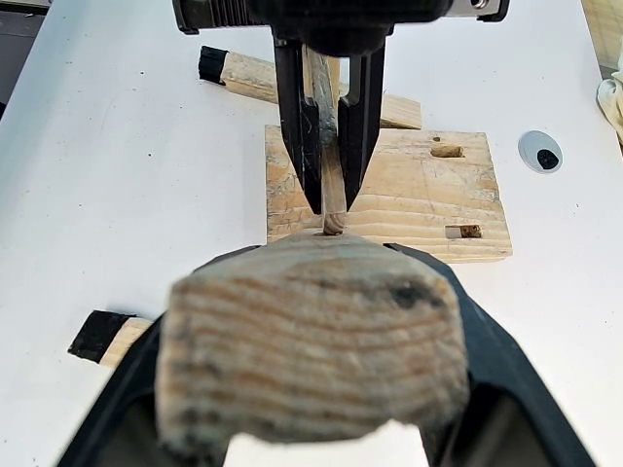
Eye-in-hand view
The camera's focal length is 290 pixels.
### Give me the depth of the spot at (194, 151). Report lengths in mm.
about 291 millimeters

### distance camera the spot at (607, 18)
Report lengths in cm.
about 44.1 centimeters

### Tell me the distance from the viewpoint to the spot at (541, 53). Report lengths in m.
about 0.389 meters

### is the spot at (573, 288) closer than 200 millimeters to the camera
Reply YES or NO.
NO

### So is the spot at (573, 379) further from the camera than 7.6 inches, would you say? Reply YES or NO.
YES

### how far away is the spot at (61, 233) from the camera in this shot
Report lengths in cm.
about 25.5 centimeters

